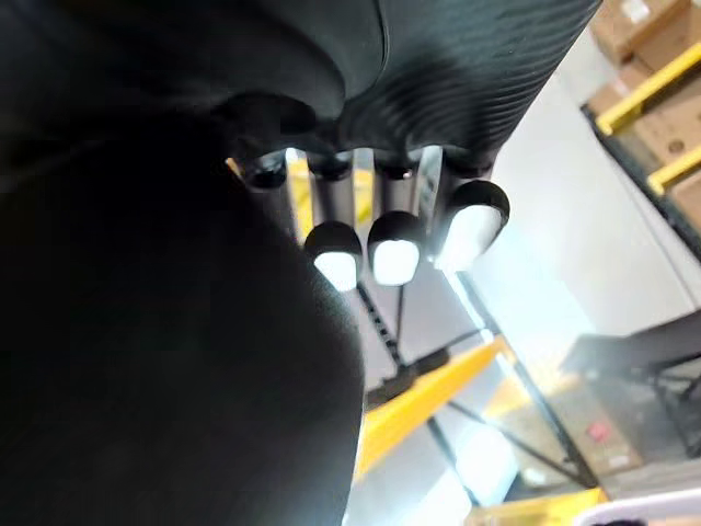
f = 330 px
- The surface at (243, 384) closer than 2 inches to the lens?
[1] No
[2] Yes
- 1
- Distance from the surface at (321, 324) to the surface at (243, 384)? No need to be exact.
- 1 inch
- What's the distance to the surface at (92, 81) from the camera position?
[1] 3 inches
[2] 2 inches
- 2
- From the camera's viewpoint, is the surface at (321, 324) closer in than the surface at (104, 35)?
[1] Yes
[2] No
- 2
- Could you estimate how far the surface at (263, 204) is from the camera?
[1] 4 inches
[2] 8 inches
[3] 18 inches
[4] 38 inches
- 1
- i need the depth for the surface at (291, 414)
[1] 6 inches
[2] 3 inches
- 2
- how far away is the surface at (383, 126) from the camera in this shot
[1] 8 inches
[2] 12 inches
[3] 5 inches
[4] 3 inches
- 4
